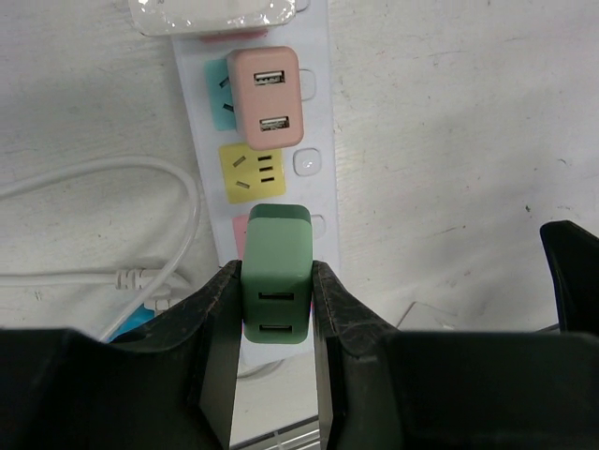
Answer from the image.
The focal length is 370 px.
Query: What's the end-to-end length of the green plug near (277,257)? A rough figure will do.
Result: 5 cm
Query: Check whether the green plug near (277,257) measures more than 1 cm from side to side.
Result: yes
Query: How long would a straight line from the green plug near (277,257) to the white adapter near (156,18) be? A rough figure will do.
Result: 9 cm
